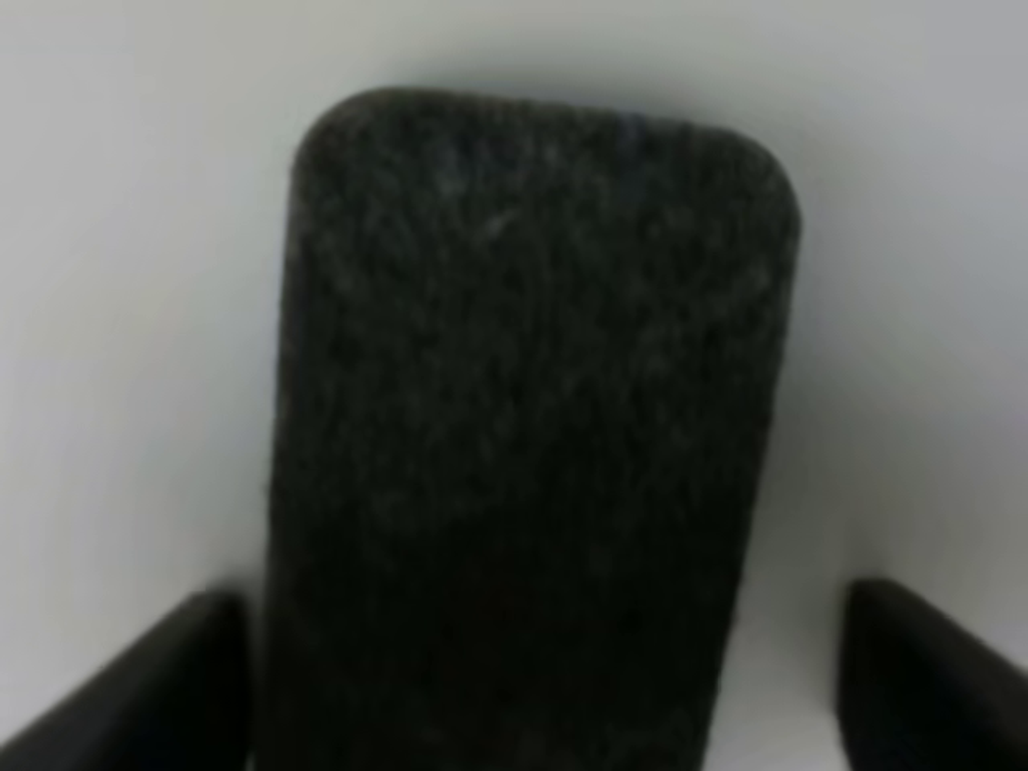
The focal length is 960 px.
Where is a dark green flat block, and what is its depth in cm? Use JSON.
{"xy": [530, 368], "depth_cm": 10.7}
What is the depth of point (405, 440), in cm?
10.9
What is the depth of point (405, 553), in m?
0.11
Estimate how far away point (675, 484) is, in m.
0.11
